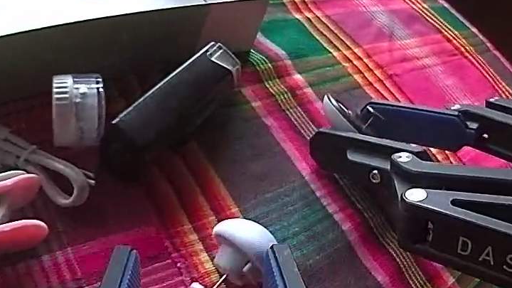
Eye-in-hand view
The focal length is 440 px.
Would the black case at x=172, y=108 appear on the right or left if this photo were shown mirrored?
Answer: right
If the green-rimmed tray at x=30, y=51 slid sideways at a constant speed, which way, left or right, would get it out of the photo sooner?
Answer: left
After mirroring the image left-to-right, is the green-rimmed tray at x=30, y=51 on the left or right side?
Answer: right
